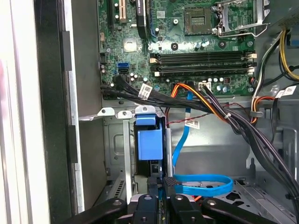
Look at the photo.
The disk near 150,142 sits 16.2 cm from the camera.
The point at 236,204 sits 25.2 cm from the camera.
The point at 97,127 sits 28.4 cm from the camera.
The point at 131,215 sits 10.5 cm from the camera.
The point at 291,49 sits 29.7 cm from the camera.
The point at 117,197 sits 24.8 cm from the camera.
